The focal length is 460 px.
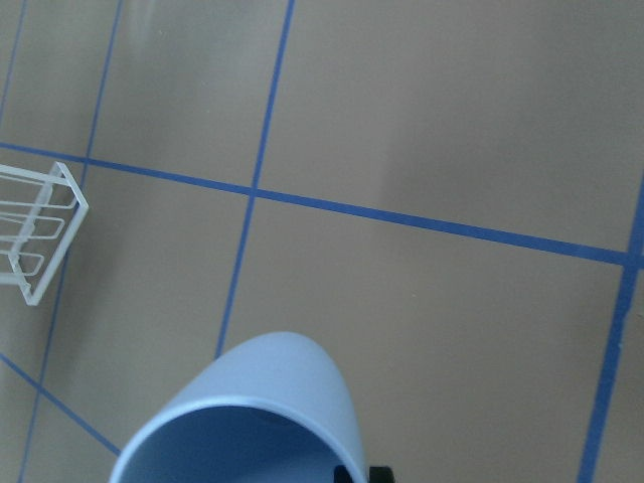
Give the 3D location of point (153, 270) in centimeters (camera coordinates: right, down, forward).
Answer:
(-24.0, 4.3, 65.9)

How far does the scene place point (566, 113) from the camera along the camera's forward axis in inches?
14.99

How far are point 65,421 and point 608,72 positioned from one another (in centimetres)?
85.0

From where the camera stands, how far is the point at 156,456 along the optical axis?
0.497ft

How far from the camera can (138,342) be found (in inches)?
25.94

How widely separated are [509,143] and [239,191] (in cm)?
32.0

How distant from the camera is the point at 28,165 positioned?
916 millimetres

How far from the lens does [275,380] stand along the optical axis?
0.15 metres

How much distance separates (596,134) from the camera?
1.202 ft

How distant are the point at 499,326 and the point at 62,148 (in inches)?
31.77

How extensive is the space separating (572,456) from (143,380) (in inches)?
20.78

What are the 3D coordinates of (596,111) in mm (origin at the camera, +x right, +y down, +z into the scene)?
(218, -102, 368)

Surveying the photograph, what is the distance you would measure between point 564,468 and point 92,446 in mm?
645

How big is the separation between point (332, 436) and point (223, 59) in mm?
589

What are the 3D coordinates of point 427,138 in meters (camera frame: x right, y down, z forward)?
(0.101, -0.098, 0.447)

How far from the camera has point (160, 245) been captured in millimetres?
656

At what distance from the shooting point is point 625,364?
0.34 m

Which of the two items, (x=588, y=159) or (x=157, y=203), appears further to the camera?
(x=157, y=203)

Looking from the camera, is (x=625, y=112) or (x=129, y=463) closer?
(x=129, y=463)

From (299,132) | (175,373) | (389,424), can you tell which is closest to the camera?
(389,424)

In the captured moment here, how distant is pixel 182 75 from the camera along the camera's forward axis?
2.199 feet

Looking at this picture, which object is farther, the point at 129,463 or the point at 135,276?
the point at 135,276

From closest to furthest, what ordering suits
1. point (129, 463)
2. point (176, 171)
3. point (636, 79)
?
point (129, 463), point (636, 79), point (176, 171)
